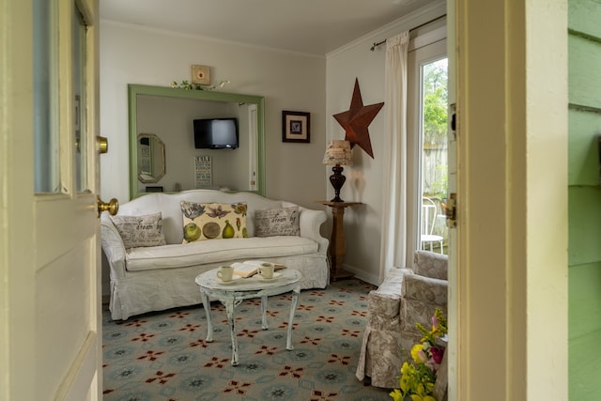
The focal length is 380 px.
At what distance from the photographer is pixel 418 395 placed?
123 centimetres

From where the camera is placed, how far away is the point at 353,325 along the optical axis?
2893 mm

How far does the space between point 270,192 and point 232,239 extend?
39.1 inches

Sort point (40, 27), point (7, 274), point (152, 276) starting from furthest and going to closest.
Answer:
point (152, 276) > point (40, 27) > point (7, 274)

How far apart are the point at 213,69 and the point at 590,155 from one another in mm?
3950

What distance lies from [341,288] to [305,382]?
6.18ft

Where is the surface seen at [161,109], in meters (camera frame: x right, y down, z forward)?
(-1.44, -0.95, 3.97)

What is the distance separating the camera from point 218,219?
3.82m

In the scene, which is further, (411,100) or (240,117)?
(240,117)

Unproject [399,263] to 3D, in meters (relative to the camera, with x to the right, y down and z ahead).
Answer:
(0.94, 0.60, 3.62)

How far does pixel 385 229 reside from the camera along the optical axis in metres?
3.73

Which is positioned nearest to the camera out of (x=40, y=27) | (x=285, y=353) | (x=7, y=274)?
(x=7, y=274)

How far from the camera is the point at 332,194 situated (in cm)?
475

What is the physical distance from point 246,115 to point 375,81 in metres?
1.48

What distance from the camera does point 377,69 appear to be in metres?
3.95

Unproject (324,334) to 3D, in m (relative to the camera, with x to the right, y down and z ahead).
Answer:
(0.17, 0.95, 2.71)

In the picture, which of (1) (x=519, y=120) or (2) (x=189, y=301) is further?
(2) (x=189, y=301)

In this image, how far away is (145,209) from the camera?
3.71m

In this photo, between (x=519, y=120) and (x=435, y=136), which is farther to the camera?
(x=435, y=136)

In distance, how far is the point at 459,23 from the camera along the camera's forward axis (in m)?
0.76

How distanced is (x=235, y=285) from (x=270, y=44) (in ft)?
9.91

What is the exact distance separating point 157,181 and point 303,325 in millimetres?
2185

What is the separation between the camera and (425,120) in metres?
3.59
